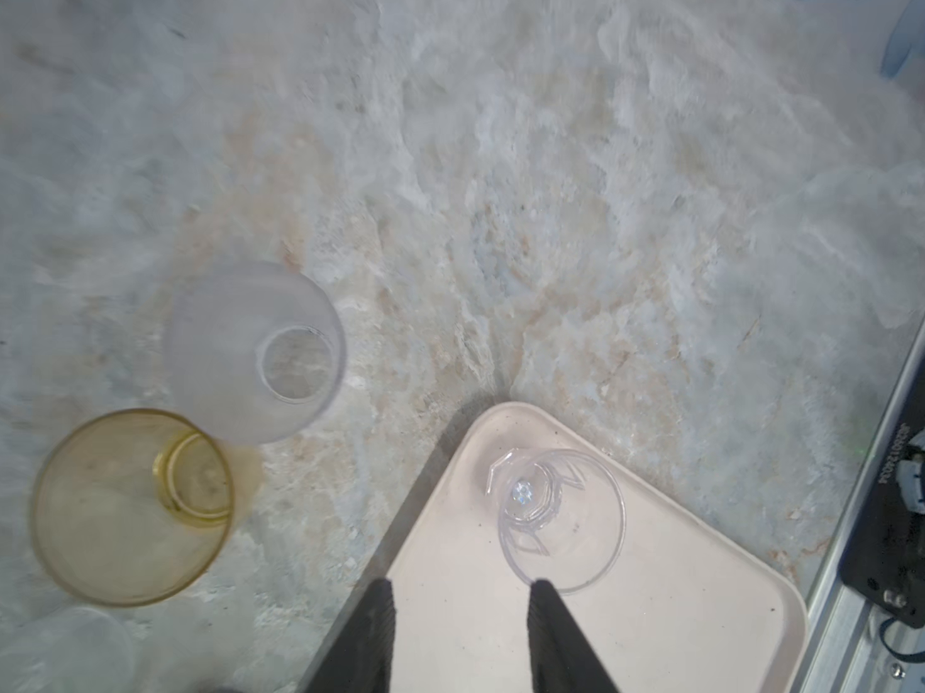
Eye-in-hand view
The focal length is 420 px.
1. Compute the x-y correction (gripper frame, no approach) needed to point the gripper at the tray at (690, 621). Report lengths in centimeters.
14.8 right, 18.4 down
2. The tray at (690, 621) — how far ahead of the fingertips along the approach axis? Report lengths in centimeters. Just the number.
11.3
